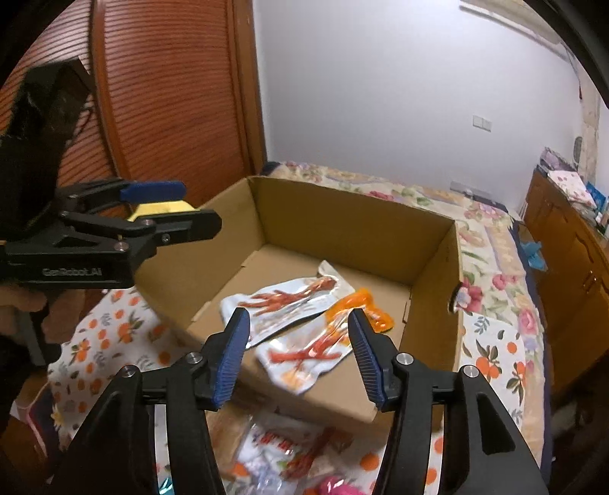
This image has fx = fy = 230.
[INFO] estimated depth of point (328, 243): 13.8 in.
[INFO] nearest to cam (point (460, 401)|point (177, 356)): Point (460, 401).
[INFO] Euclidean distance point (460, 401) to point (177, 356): 12.0 in.
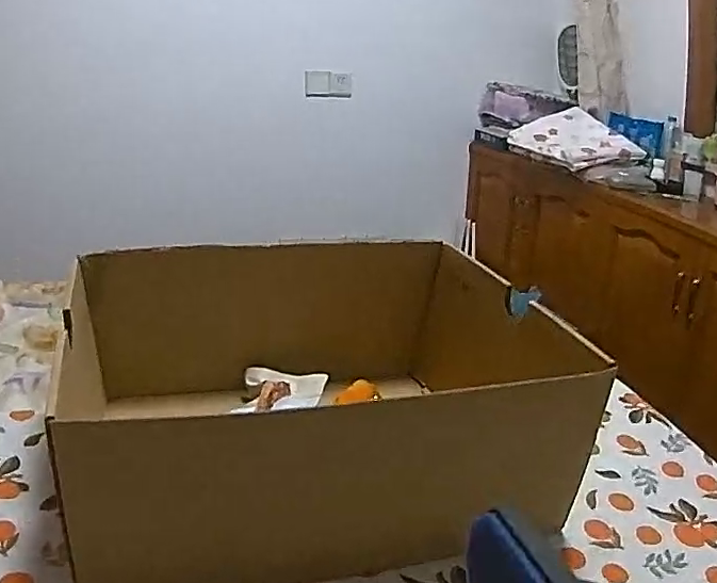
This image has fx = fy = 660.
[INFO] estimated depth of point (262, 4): 80.8 in.
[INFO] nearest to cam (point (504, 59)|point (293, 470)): Point (293, 470).
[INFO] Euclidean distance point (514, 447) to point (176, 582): 7.7 in.
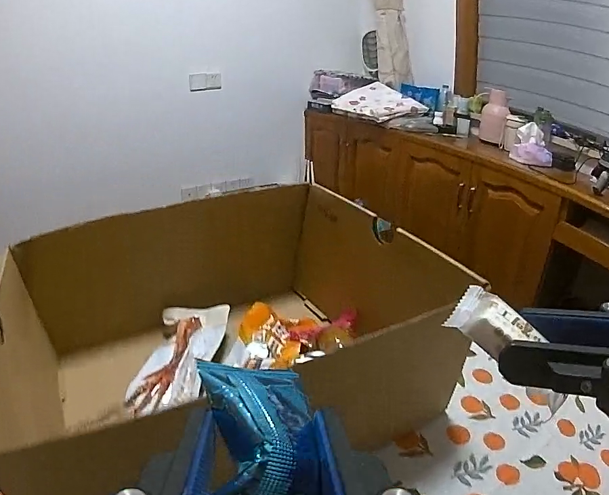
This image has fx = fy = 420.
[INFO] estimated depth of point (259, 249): 17.1 in.
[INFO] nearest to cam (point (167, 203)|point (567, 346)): Point (567, 346).
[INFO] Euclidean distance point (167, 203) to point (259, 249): 72.7 in.
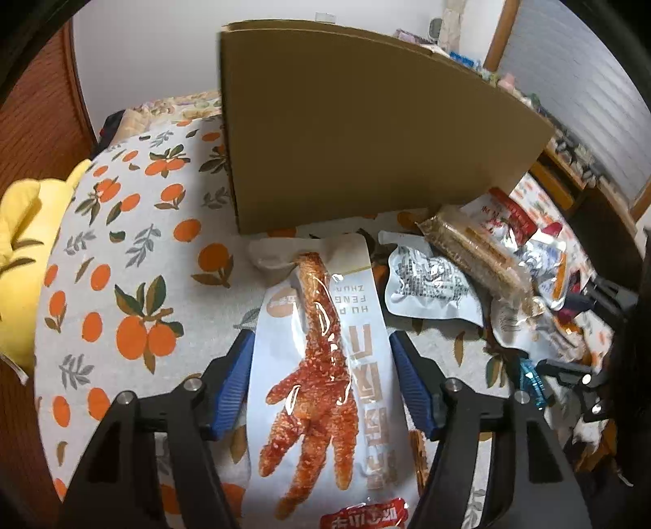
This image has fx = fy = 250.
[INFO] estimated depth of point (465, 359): 5.3 in.
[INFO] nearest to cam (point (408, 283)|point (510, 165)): Point (408, 283).
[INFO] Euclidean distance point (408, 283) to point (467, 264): 1.8 in.
